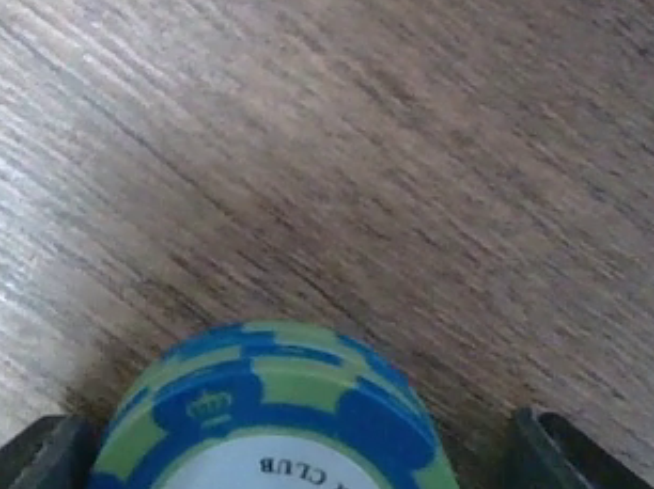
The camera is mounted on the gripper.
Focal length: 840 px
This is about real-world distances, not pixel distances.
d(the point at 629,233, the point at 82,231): 6 centimetres.
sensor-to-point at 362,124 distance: 9 centimetres.
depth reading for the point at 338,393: 8 centimetres.
